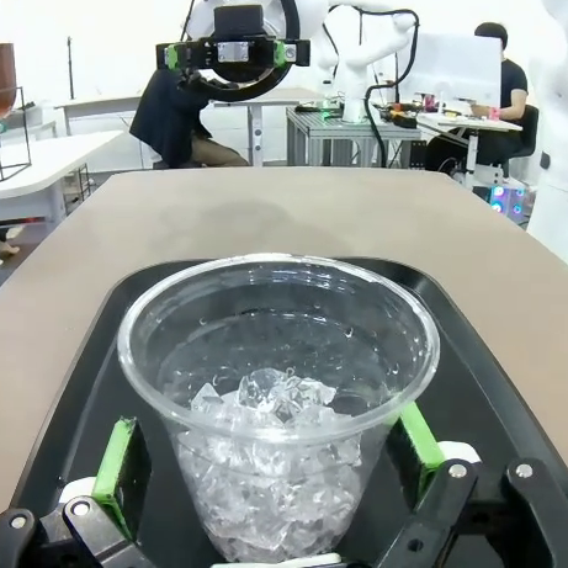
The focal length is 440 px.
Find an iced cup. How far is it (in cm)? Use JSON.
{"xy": [279, 364], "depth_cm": 17.6}
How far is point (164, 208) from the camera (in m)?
0.556
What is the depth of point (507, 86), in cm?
251.9
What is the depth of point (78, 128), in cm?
343.7
